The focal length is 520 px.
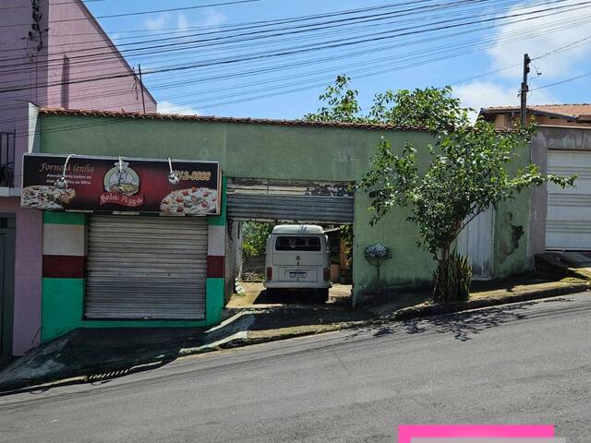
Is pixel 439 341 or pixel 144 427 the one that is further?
pixel 439 341

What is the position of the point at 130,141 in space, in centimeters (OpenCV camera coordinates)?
(-362, -175, 1142)

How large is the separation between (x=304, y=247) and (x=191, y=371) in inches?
247

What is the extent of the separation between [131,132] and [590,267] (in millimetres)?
10284

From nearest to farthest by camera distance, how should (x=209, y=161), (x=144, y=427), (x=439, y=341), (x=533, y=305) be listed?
1. (x=144, y=427)
2. (x=439, y=341)
3. (x=533, y=305)
4. (x=209, y=161)

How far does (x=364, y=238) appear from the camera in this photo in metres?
11.7

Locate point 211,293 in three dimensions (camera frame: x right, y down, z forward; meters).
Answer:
(-1.83, 1.58, 11.36)

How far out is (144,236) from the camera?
11.5m

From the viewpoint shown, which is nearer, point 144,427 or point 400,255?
point 144,427

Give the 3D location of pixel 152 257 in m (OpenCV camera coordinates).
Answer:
(-3.15, 0.80, 11.48)

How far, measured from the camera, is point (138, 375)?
27.1 feet

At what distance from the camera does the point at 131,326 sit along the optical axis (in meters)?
11.3

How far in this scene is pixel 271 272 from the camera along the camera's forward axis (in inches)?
537

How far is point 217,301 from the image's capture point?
37.3 ft

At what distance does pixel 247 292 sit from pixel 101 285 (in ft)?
18.4

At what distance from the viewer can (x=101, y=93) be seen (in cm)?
1648

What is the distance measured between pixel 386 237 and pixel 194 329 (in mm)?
4658

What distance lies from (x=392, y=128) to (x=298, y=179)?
240 centimetres

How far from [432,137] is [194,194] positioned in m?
5.45

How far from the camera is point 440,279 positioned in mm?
9727

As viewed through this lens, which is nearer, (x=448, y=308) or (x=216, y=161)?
(x=448, y=308)

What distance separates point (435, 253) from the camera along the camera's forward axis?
9.87 m

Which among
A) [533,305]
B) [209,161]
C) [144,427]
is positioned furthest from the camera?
[209,161]
